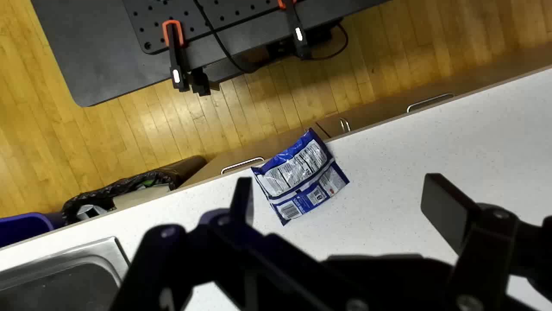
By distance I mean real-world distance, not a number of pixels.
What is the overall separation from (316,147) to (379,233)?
8.47 inches

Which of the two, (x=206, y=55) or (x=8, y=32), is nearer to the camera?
(x=206, y=55)

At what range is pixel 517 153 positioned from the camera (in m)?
0.569

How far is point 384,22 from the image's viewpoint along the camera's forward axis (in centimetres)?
134.4

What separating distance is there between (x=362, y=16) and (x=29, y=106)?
1.603 m

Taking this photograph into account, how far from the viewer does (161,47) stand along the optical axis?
510 millimetres

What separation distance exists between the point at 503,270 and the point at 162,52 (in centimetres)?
54.0

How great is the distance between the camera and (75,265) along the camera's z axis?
0.639 metres

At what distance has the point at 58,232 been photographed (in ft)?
2.080

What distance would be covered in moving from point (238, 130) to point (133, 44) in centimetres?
96.4

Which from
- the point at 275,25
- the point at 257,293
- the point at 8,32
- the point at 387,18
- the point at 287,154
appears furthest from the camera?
the point at 8,32

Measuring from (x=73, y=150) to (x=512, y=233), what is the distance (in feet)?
5.910

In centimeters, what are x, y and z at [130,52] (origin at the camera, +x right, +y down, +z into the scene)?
(-24.5, -16.4, 52.0)

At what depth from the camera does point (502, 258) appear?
8.3 cm

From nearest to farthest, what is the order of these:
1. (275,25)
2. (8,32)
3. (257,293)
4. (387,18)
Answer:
(257,293)
(275,25)
(387,18)
(8,32)

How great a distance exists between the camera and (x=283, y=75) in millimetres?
1418

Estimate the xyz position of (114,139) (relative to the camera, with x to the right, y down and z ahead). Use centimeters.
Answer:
(-79.3, -6.1, 152.3)

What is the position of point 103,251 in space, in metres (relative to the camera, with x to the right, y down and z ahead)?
(-0.352, 0.200, 0.633)

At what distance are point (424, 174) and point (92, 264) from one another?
2.218ft

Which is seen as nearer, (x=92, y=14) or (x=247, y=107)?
(x=92, y=14)

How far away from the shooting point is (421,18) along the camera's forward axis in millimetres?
1334

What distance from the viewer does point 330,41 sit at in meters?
1.374

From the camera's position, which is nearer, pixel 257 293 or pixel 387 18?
pixel 257 293
